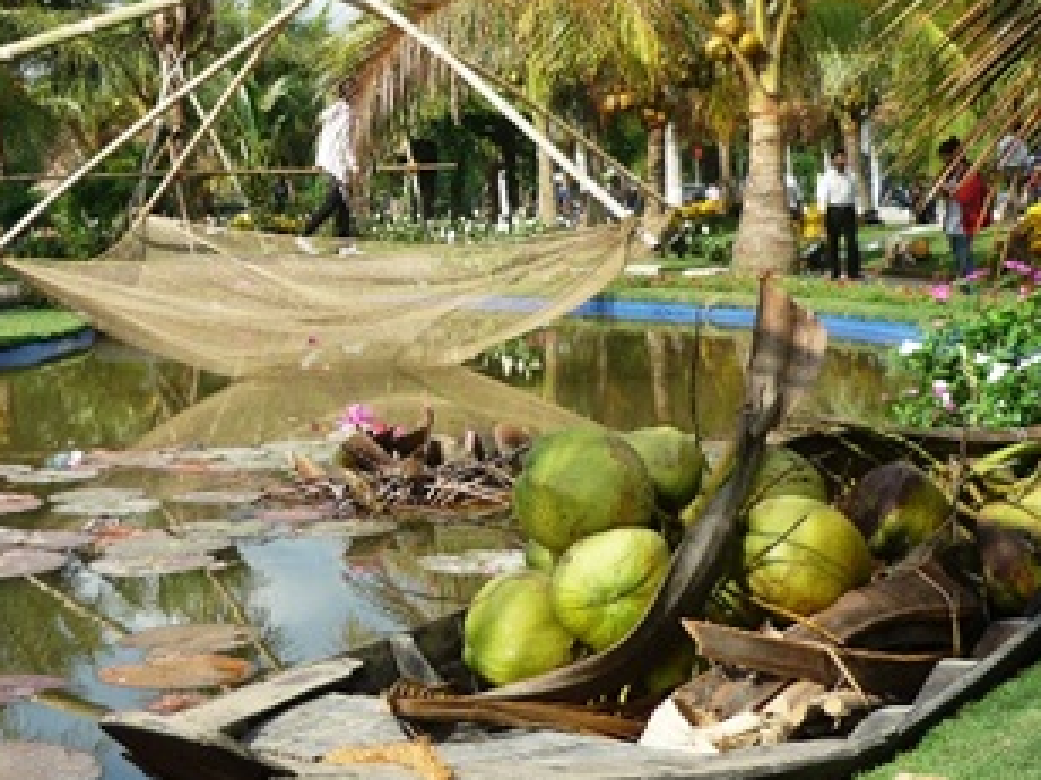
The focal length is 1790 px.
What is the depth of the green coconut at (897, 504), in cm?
380.5
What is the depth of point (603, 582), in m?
3.408
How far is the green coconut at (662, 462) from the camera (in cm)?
393.0
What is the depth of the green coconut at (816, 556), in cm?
346.5
